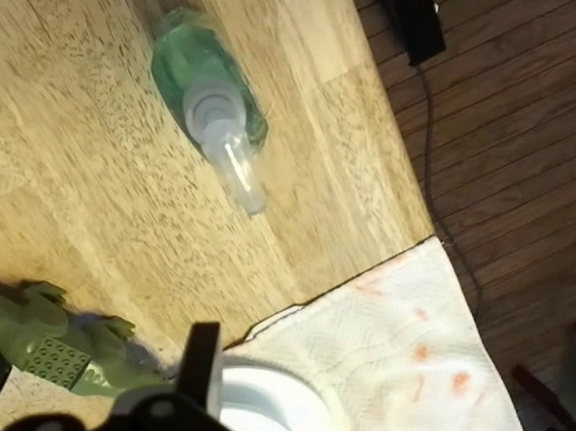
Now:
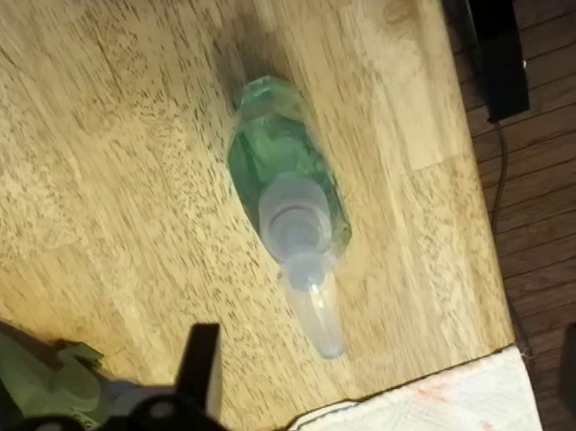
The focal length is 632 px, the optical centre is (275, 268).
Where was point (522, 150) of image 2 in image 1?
[445, 91]
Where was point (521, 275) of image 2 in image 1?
[459, 212]
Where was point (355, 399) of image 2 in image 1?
[301, 303]
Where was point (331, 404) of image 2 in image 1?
[280, 311]
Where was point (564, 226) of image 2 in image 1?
[493, 160]
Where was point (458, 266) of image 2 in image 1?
[374, 167]
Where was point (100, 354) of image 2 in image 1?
[63, 290]
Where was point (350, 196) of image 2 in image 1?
[271, 113]
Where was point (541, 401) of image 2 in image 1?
[492, 329]
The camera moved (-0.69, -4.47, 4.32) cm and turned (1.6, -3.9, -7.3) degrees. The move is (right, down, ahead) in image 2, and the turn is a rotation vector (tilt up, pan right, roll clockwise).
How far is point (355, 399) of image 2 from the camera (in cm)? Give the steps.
In image 1: (301, 303)
Lens distortion: small
Corrected for the turn = (301, 303) rotated by (-1.6, 3.9, 7.3) degrees = (338, 327)
Parallax in y = 327 - 399 = -72 px
Pixels from centre = 327 - 268 = 59 px
Depth = (focal length · move down - pixels from centre · move ahead) / parallax = (632 · (-4.47) - 59 · 4.32) / (-72) = (-2825.04 - 254.88) / (-72) = -3079.92 / (-72) = 42.8 cm
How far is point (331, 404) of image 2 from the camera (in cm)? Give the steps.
In image 1: (280, 311)
Lens distortion: small
Corrected for the turn = (280, 311) rotated by (-1.6, 3.9, 7.3) degrees = (316, 332)
Parallax in y = 332 - 404 = -72 px
Pixels from centre = 332 - 268 = 64 px
Depth = (focal length · move down - pixels from centre · move ahead) / parallax = (632 · (-4.47) - 64 · 4.32) / (-72) = (-2825.04 - 276.48) / (-72) = -3101.52 / (-72) = 43.1 cm
